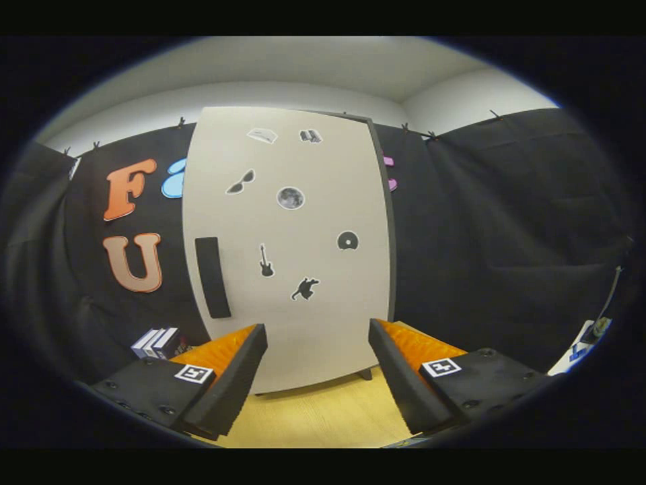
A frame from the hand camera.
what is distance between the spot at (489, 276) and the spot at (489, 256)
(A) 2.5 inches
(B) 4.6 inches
B
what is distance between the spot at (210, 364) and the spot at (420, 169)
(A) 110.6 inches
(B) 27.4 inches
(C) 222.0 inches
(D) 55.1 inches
D
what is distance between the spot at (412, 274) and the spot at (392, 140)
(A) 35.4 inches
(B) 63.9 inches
A
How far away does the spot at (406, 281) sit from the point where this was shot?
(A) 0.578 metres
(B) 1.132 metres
B
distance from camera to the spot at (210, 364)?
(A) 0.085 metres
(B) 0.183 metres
A
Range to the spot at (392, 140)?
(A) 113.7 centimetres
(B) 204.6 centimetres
A
